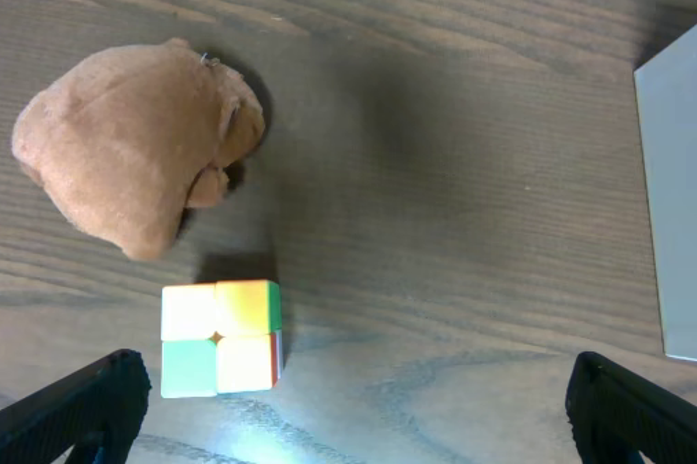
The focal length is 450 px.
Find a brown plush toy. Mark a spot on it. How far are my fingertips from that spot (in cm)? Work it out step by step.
Where the fingertips would meet: at (347, 375), depth ≈ 9.5 cm
Brown plush toy: at (132, 133), depth ≈ 18.6 cm
Ahead = object depth - fingertip depth = 18.6 - 9.5 = 9.1 cm
Right of the fingertips ≈ -9.1 cm
Down from the fingertips ≈ -6.9 cm
Total distance = √(ahead² + right² + down²) = √(9.1² + (-9.1)² + (-6.9)²) = 14.6 cm
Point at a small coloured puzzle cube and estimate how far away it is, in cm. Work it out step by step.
Position in the image: (220, 317)
Edge pixels: (217, 283), (222, 391)
Apparent span = √((222 - 217)² + (391 - 283)²) = 108 px
Real span ≈ 4.8 cm
Depth = focal length × real span / apparent span = 450 × 4.8 / 108 = 20.0 cm
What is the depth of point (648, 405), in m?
0.069
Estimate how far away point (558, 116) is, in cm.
28.7
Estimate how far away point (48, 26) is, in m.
0.280
